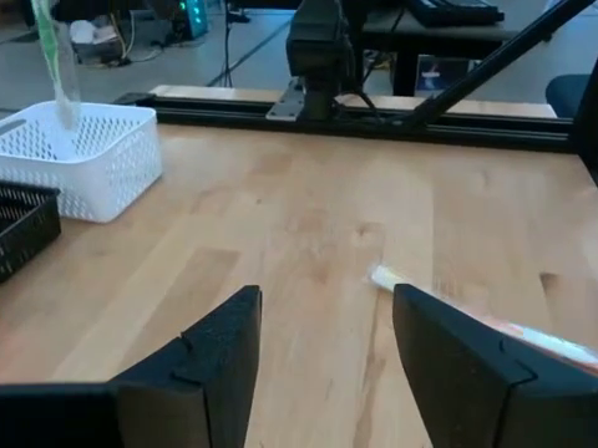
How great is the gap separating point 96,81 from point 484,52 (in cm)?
362.9

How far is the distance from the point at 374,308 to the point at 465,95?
0.343 meters

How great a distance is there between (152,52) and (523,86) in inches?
138.11

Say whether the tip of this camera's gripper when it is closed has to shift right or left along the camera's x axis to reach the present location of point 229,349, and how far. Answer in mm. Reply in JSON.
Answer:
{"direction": "left", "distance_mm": 19}

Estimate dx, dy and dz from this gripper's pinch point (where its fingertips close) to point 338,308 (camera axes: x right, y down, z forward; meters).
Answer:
(0.026, 0.052, 0.237)

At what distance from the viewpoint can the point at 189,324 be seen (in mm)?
337

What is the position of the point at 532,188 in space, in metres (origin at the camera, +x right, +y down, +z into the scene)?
(0.276, -0.042, 0.483)

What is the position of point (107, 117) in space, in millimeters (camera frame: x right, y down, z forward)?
(-255, -142, 528)

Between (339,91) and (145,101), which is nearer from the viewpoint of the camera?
(339,91)

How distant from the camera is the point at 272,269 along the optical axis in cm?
38.8

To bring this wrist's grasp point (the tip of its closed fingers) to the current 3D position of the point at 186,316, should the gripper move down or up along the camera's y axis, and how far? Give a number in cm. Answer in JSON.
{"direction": "down", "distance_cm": 6.0}

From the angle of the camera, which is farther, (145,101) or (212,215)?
(145,101)

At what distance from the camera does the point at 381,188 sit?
1.623 ft

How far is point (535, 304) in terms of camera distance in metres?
0.342

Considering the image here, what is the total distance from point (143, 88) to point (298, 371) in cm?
352.2

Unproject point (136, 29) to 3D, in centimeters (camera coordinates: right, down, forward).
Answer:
(-176.5, -211.3, 431.2)

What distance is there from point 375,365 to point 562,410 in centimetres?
26.7

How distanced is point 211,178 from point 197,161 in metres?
0.057

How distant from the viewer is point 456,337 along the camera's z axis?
74 mm

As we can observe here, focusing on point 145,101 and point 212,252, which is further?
point 145,101

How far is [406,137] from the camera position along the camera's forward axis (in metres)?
0.587

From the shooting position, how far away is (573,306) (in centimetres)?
33.9

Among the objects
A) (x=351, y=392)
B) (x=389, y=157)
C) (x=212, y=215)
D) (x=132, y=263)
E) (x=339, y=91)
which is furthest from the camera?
(x=339, y=91)

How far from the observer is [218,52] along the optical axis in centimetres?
407.8

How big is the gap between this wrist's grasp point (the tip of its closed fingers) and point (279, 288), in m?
0.262

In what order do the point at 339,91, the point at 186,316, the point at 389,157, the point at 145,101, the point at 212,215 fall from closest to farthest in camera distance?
the point at 186,316
the point at 212,215
the point at 389,157
the point at 339,91
the point at 145,101

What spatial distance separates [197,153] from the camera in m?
0.587
